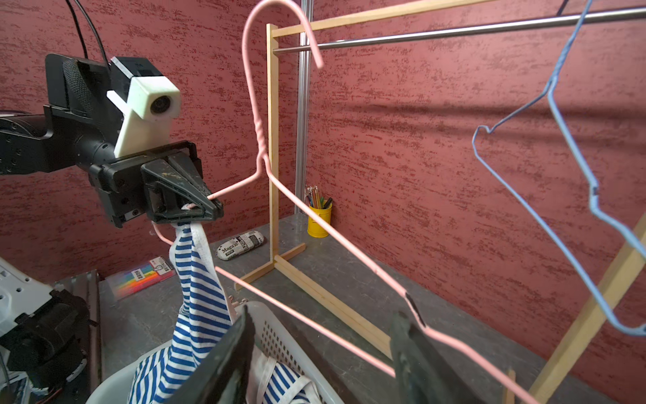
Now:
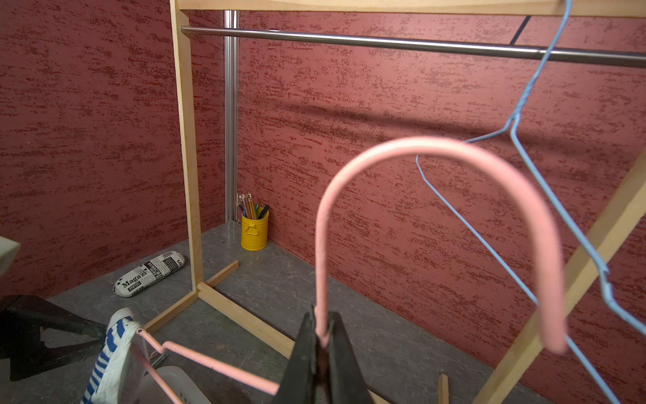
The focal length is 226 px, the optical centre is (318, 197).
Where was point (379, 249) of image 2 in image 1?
[439, 239]
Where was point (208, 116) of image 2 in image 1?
[284, 122]
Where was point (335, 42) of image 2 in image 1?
[391, 41]
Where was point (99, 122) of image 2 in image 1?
[212, 128]
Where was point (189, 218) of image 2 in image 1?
[271, 199]
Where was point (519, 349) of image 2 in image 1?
[583, 318]
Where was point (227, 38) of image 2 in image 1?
[302, 56]
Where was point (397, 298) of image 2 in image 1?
[459, 291]
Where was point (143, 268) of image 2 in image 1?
[235, 240]
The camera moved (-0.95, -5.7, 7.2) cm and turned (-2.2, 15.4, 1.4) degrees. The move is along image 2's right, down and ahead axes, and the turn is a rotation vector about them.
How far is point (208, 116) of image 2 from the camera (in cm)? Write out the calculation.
In image 1: (284, 122)
Lens distortion: small
With the camera's turn undone = (284, 122) rotated by (2.2, -15.4, -1.4) degrees = (214, 107)
Disparity in y = 107 − 116 = -9 px, too small to triangulate
Estimated depth ≈ 76.4 cm
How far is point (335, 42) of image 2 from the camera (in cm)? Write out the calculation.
In image 1: (391, 41)
Lens distortion: small, but non-square pixels can throw off triangulation
Estimated depth ≈ 27.3 cm
